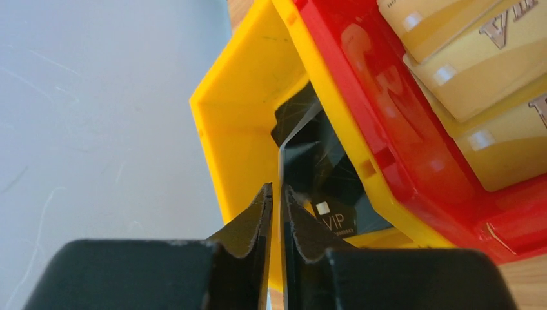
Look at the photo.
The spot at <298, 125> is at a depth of 9.2 in.
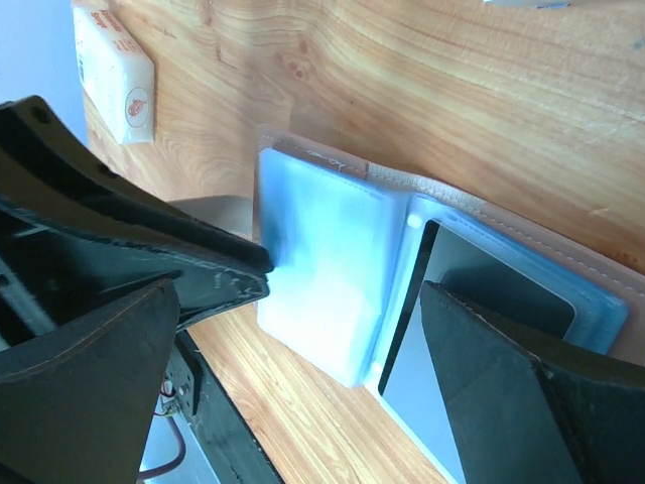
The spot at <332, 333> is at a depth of 7.6 in.
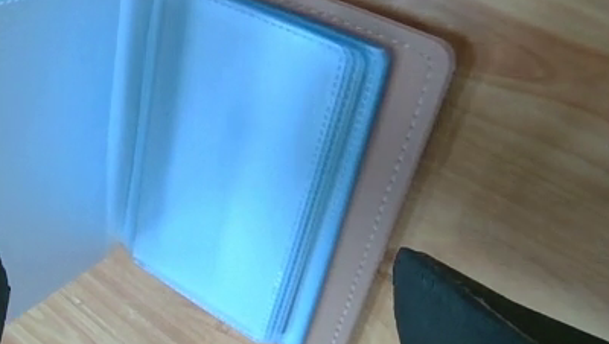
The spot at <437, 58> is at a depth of 5.9 in.
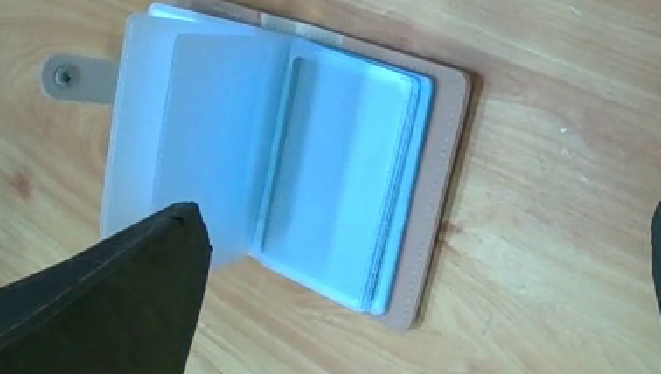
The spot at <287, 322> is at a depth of 13.2 in.
